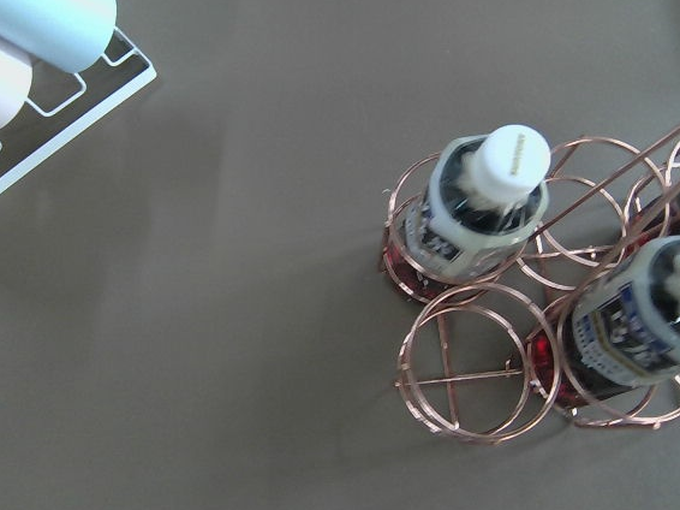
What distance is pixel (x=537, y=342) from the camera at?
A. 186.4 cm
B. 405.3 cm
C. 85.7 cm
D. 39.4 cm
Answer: D
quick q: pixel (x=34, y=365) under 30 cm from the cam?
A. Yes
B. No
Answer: B
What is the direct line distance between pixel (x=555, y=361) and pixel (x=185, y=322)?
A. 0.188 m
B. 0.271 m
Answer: B
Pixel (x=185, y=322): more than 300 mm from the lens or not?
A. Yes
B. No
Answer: A
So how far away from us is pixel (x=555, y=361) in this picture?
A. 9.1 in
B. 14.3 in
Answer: B
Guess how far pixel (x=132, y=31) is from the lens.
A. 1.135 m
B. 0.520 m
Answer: B
